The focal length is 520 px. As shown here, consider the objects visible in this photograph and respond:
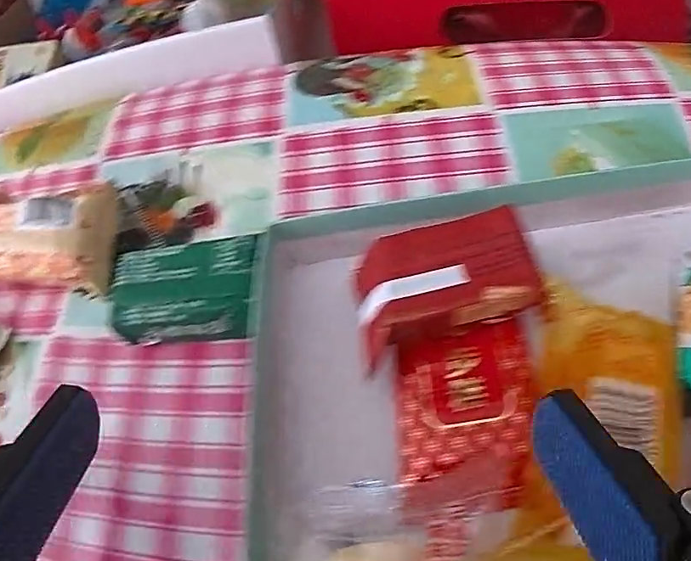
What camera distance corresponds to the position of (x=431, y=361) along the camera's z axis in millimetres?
203

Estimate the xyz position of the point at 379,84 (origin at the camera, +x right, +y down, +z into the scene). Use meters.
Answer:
(0.022, -0.121, 0.308)

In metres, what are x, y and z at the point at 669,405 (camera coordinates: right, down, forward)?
(0.102, 0.041, 0.139)

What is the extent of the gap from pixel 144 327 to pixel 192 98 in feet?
0.583

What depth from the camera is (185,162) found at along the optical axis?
11.81 inches

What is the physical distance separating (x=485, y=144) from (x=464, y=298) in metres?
0.121

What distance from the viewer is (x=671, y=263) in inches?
8.52

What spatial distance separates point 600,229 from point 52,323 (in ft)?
0.959

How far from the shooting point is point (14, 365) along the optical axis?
0.801 feet

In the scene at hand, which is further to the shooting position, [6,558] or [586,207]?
[586,207]

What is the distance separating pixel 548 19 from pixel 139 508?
1.456 feet

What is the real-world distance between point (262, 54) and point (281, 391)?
10.17 inches

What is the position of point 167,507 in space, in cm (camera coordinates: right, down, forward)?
(-7.2, 9.7, 19.5)

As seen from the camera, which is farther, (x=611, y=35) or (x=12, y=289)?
(x=611, y=35)

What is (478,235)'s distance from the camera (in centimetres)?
20.2

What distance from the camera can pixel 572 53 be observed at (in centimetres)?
30.1

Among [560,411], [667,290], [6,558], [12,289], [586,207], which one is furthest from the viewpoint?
[12,289]

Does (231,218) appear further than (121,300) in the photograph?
Yes

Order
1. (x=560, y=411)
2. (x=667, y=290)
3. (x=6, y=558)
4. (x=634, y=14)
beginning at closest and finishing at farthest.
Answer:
(x=6, y=558) < (x=560, y=411) < (x=667, y=290) < (x=634, y=14)

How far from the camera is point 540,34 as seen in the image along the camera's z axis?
38.2 centimetres

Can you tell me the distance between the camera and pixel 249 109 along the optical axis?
31.4 cm

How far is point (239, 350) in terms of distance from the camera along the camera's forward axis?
23.6cm

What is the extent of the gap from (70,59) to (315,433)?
520 millimetres
